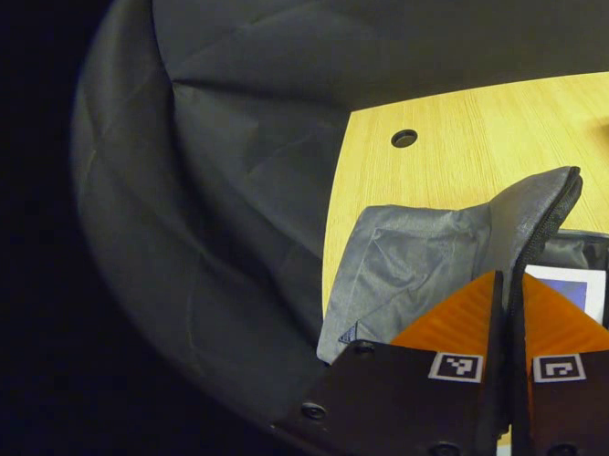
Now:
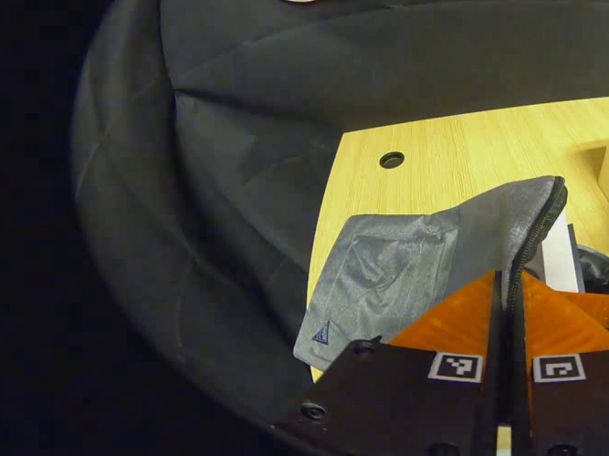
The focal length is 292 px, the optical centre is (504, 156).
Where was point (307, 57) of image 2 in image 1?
[310, 36]
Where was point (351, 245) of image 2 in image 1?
[371, 239]
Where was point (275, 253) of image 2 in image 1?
[284, 239]
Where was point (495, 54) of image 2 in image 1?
[511, 26]
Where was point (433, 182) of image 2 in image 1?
[449, 161]
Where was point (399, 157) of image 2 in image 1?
[412, 135]
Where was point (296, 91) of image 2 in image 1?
[300, 72]
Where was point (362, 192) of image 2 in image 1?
[375, 174]
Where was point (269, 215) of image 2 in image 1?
[278, 202]
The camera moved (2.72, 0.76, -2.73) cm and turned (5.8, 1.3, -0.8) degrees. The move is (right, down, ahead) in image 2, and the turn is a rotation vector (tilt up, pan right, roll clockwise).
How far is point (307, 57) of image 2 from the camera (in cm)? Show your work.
In image 1: (310, 36)
Lens distortion: too large to triangulate
Estimated depth ≈ 48.9 cm
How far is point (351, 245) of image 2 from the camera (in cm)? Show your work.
In image 1: (371, 239)
Lens distortion: too large to triangulate
Estimated depth ≈ 38.0 cm
